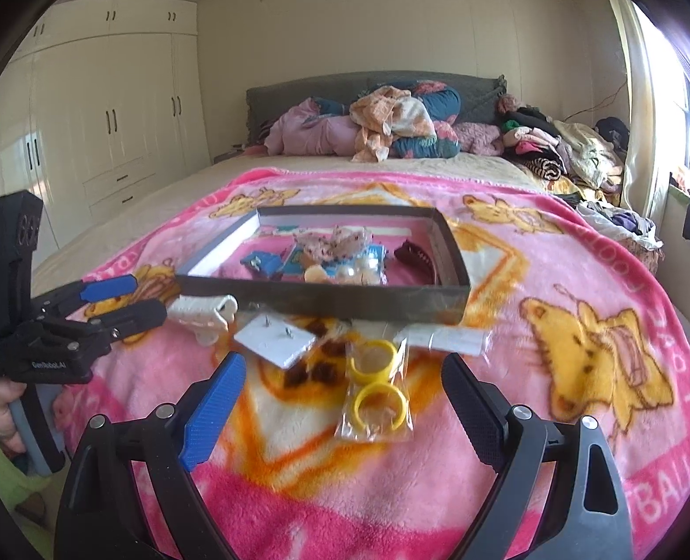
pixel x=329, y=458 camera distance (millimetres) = 145
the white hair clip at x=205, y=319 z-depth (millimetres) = 213
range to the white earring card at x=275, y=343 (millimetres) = 208
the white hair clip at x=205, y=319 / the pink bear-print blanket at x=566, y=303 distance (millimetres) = 378
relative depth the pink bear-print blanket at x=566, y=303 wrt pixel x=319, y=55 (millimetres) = -1535
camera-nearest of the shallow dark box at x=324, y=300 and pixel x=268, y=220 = shallow dark box at x=324, y=300
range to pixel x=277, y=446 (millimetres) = 151
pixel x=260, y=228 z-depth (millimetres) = 451
